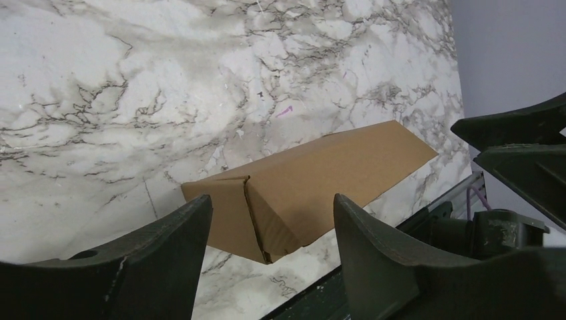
- fingers to the cardboard located at (271, 195) forward along the tool axis (inches): 0.2
